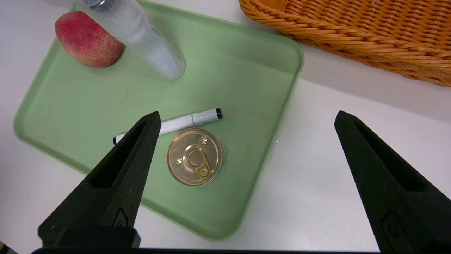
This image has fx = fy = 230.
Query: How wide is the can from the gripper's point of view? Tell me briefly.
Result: The can is roughly 2.6 inches across.
